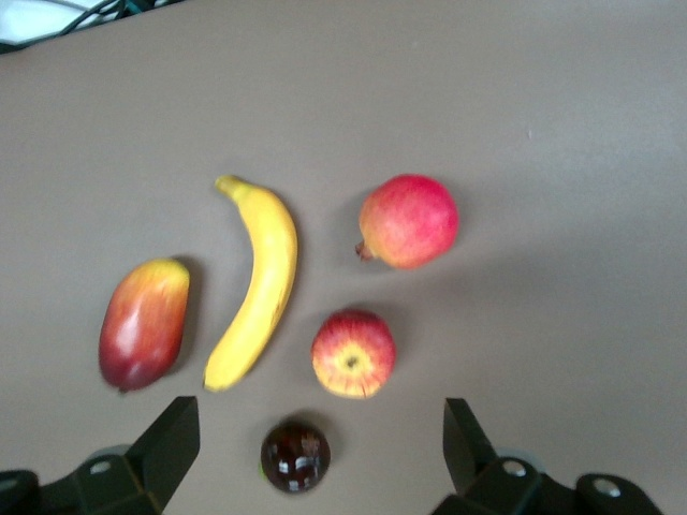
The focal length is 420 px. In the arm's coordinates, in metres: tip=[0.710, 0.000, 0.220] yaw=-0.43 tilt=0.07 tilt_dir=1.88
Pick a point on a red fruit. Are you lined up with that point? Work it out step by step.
Red fruit: pixel (408, 221)
Going straight down, the gripper lands at: (343, 335)
Error right in the picture ≈ 0.050 m
Error up in the picture ≈ 0.086 m
Picture right, in the arm's axes = (cos(yaw), sin(yaw)) = (cos(-0.43), sin(-0.43)) = (0.909, -0.417)
Picture up, in the arm's axes = (-sin(yaw), cos(yaw)) = (0.417, 0.909)
Move = error right × picture right + error up × picture up = 0.050 × (0.909, -0.417) + 0.086 × (0.417, 0.909) = (0.081, 0.057) m
Target = tip + move = (0.710, 0.000) + (0.081, 0.057) = (0.791, 0.057) m
Distance to move = √(0.081² + 0.057²) = 0.099 m
Lined up (within 0.02 m)? 0.099 ≥ 0.02, so no
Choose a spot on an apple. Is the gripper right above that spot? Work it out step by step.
Apple: pixel (354, 354)
Going straight down, the gripper lands at: (343, 335)
Error right in the picture ≈ 0.008 m
Error up in the picture ≈ -0.015 m
Picture right, in the arm's axes = (cos(yaw), sin(yaw)) = (cos(-0.43), sin(-0.43)) = (0.909, -0.417)
Picture up, in the arm's axes = (-sin(yaw), cos(yaw)) = (0.417, 0.909)
Move = error right × picture right + error up × picture up = 0.008 × (0.909, -0.417) + (-0.015) × (0.417, 0.909) = (0.001, -0.017) m
Target = tip + move = (0.710, 0.000) + (0.001, -0.017) = (0.711, -0.017) m
Distance to move = √(0.001² + (-0.017)²) = 0.017 m
Lined up (within 0.02 m)? 0.017 < 0.02, so yes
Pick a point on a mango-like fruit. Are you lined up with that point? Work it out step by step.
Mango-like fruit: pixel (145, 322)
Going straight down, the gripper lands at: (343, 335)
Error right in the picture ≈ -0.164 m
Error up in the picture ≈ 0.010 m
Picture right, in the arm's axes = (cos(yaw), sin(yaw)) = (cos(-0.43), sin(-0.43)) = (0.909, -0.417)
Picture up, in the arm's axes = (-sin(yaw), cos(yaw)) = (0.417, 0.909)
Move = error right × picture right + error up × picture up = -0.164 × (0.909, -0.417) + 0.010 × (0.417, 0.909) = (-0.145, 0.077) m
Target = tip + move = (0.710, 0.000) + (-0.145, 0.077) = (0.565, 0.077) m
Distance to move = √((-0.145)² + 0.077²) = 0.164 m
Lined up (within 0.02 m)? 0.164 ≥ 0.02, so no
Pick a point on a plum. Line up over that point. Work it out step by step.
Plum: pixel (295, 457)
Going straight down, the gripper lands at: (343, 335)
Error right in the picture ≈ -0.043 m
Error up in the picture ≈ -0.105 m
Picture right, in the arm's axes = (cos(yaw), sin(yaw)) = (cos(-0.43), sin(-0.43)) = (0.909, -0.417)
Picture up, in the arm's axes = (-sin(yaw), cos(yaw)) = (0.417, 0.909)
Move = error right × picture right + error up × picture up = -0.043 × (0.909, -0.417) + (-0.105) × (0.417, 0.909) = (-0.083, -0.078) m
Target = tip + move = (0.710, 0.000) + (-0.083, -0.078) = (0.627, -0.078) m
Distance to move = √((-0.083)² + (-0.078)²) = 0.114 m
Lined up before moving (within 0.02 m)? 0.114 ≥ 0.02, so no
